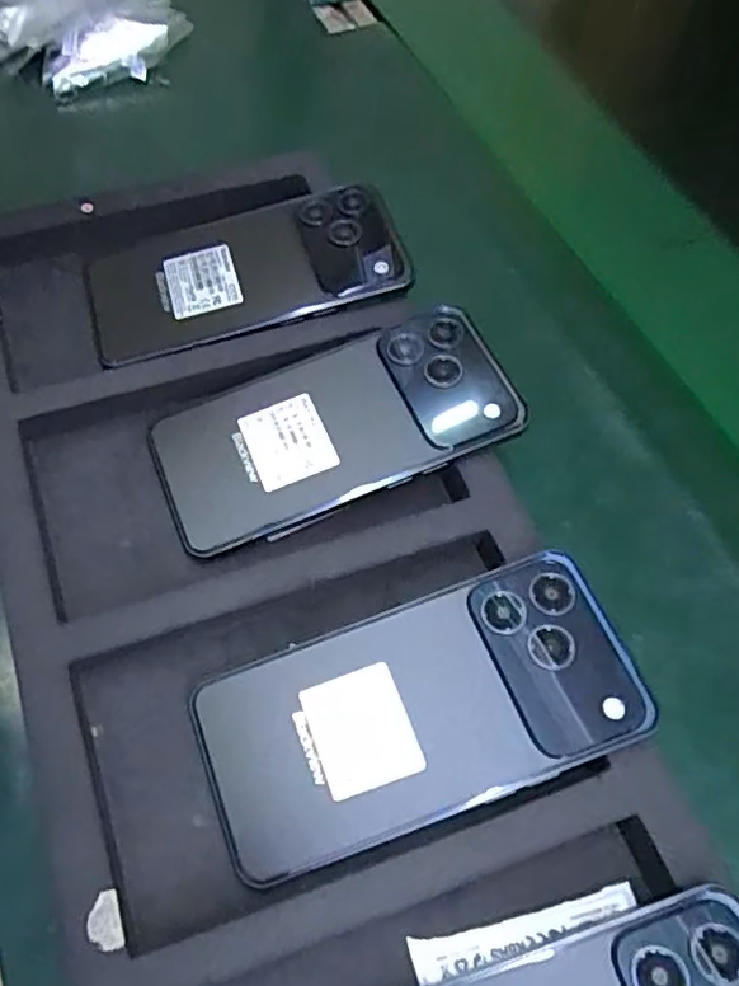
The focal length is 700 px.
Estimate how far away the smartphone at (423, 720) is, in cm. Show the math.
Edges: (217, 800), (621, 643)
True size parallel to the image plane ~ 16.2 cm
Size in the image = sqrt((621 - 217)**2 + (800 - 643)**2) = 433 px
Depth = focal length * true size / size in the image = 700 * 16.2 / 433 = 26.2 cm
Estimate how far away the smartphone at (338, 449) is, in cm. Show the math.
Edges: (170, 500), (497, 361)
True size parallel to the image plane ~ 16.2 cm
Size in the image = sqrt((497 - 170)**2 + (500 - 361)**2) = 355 px
Depth = focal length * true size / size in the image = 700 * 16.2 / 355 = 31.9 cm
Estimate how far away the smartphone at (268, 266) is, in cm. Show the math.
Edges: (91, 316), (397, 233)
True size parallel to the image plane ~ 16.4 cm
Size in the image = sqrt((397 - 91)**2 + (316 - 233)**2) = 317 px
Depth = focal length * true size / size in the image = 700 * 16.4 / 317 = 36.2 cm
